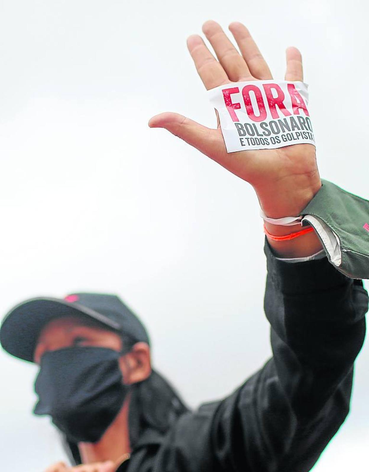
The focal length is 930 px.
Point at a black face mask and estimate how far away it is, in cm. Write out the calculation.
Position in the image: (81, 390)
Edge pixels: (76, 347), (85, 441)
Span in the image = sqrt((85 - 76)^2 + (441 - 347)^2) = 94 px
Real span: about 13.6 cm
Distance from the camera = focal length * real span / span in the image = 930 * 13.6 / 94 = 134.6 cm
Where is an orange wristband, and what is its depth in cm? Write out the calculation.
Position in the image: (289, 235)
Edge pixels: (268, 236), (313, 230)
Span in the image = sqrt((313 - 268)^2 + (236 - 230)^2) = 45 px
Real span: about 4.9 cm
Distance from the camera = focal length * real span / span in the image = 930 * 4.9 / 45 = 101.3 cm
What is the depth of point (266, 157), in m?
0.96
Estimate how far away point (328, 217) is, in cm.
94.8
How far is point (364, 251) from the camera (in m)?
0.93
